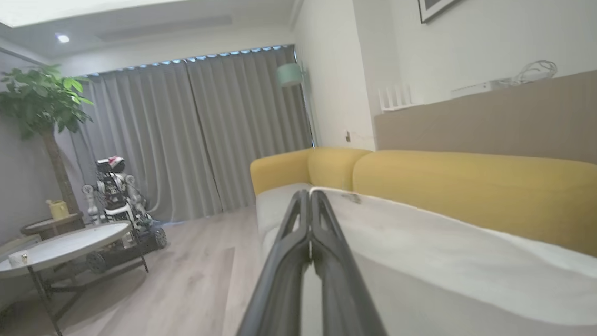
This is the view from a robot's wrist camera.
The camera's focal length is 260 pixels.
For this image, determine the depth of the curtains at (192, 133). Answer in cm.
~340.3 cm.
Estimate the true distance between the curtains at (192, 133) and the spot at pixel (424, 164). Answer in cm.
~311.1 cm.
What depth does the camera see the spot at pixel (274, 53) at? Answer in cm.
~344.7 cm.
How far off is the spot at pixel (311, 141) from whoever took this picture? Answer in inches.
~145.2 in.
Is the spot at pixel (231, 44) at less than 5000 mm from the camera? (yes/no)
Yes.
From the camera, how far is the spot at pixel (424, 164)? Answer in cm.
~95.1 cm.
